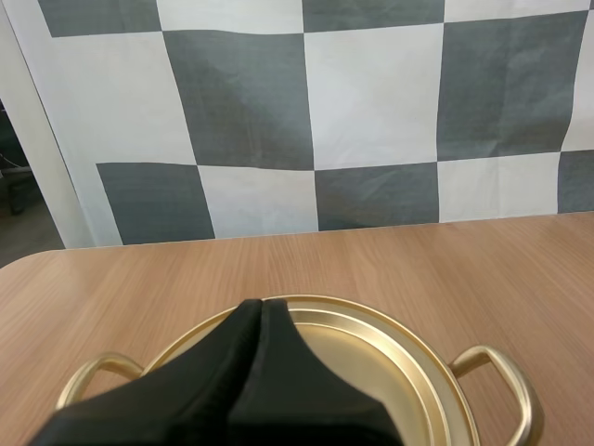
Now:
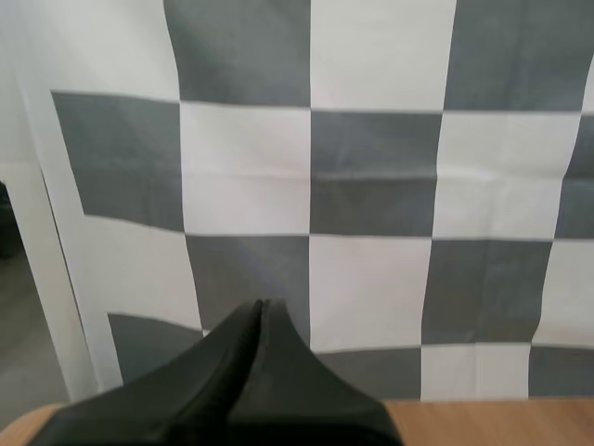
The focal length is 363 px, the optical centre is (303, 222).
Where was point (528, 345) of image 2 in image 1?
[557, 153]
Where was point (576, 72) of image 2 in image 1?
out of view
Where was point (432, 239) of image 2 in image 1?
[445, 23]
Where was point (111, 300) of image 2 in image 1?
[98, 144]
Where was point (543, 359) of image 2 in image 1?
[575, 168]
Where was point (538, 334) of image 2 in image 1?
[569, 138]
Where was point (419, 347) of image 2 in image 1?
[434, 162]
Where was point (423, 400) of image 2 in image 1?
[442, 222]
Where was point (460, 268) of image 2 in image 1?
[478, 61]
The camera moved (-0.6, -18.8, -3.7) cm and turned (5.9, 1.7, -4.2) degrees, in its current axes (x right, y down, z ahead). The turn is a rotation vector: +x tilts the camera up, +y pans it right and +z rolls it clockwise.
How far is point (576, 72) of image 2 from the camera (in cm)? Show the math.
In image 1: out of view, so can't triangulate
Depth ≈ 39.7 cm
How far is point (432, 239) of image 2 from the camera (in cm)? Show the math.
In image 1: (445, 23)
Lens distortion: small
Corrected for the turn = (445, 23) rotated by (-5.9, -1.7, 4.2) degrees = (438, 81)
Parallax in y = 81 - 239 = -158 px
Pixels from centre = 81 - 222 = -141 px
Depth = (focal length × move down - pixels from centre × move ahead) / parallax = (363 × (-18.8) - (-141) × (-3.7)) / (-158) = (-6824.4 - 521.7) / (-158) = -7346.1 / (-158) = 46.5 cm
